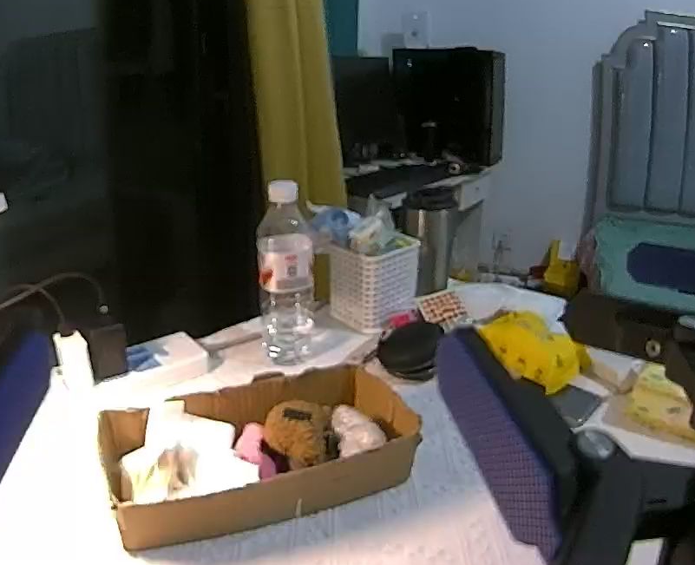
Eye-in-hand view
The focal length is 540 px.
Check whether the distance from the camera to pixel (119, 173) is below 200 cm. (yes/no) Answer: yes
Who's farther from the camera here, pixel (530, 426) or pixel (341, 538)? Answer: pixel (341, 538)
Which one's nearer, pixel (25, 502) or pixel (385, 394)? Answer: pixel (25, 502)
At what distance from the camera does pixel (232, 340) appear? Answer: ~70.7 cm
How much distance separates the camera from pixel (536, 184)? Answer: ~223.9 cm
